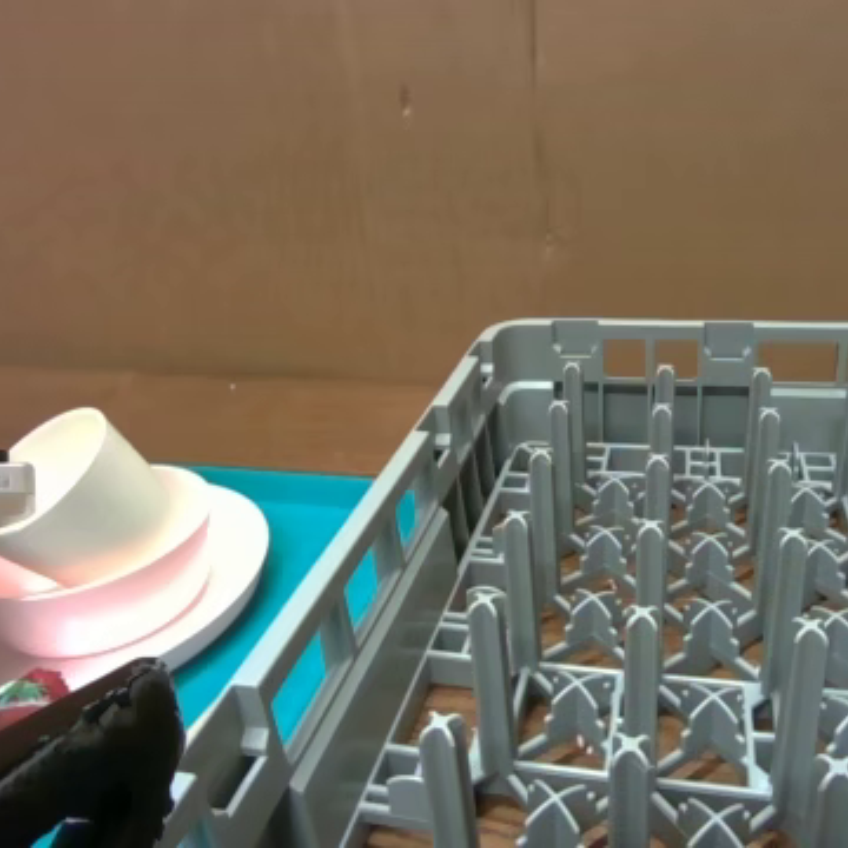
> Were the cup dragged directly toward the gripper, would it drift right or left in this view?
right
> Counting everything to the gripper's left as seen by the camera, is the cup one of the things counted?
yes
